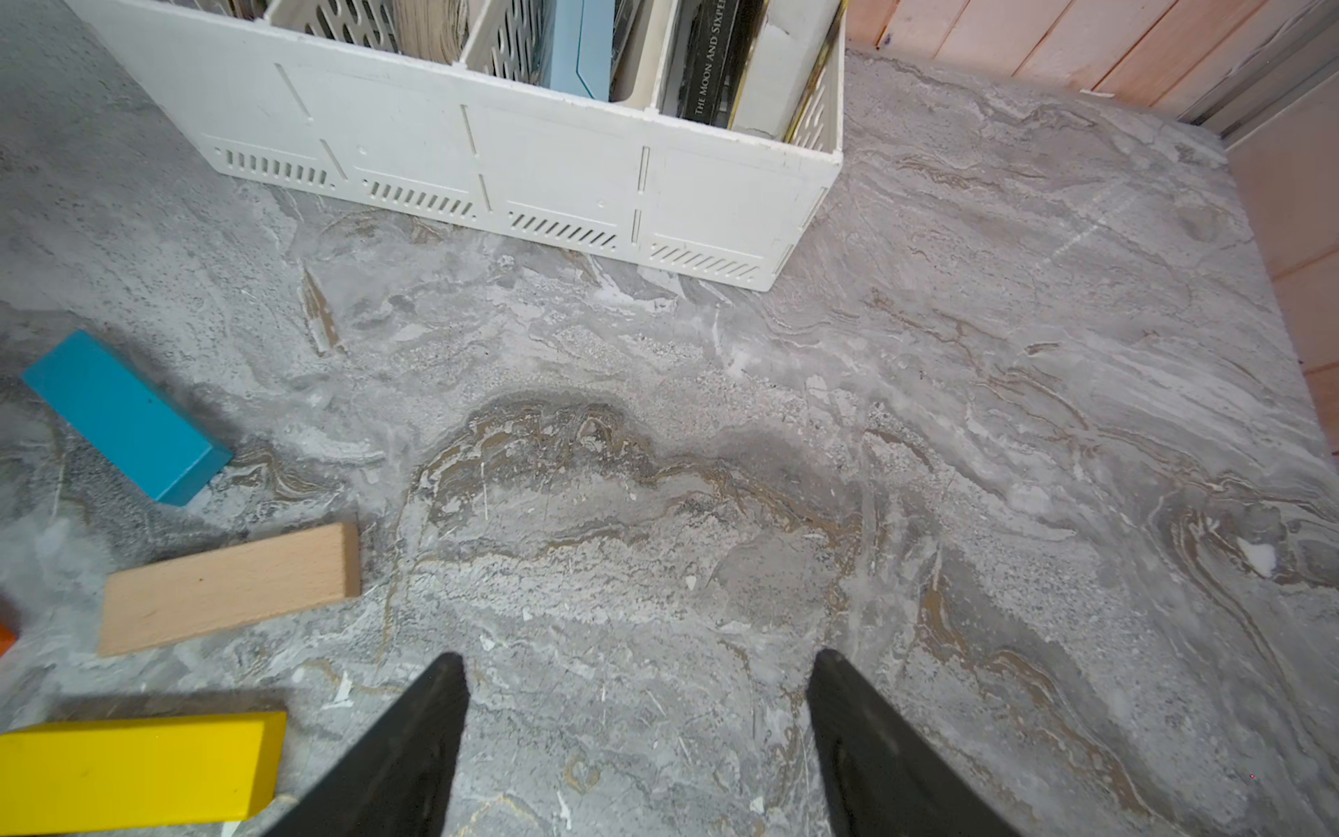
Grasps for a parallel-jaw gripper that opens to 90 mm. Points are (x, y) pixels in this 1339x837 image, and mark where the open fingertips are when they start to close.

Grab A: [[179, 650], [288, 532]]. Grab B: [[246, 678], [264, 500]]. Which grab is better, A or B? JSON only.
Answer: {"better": "B", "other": "too_narrow"}

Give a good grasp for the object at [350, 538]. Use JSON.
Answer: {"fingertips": [[242, 656], [248, 522]]}

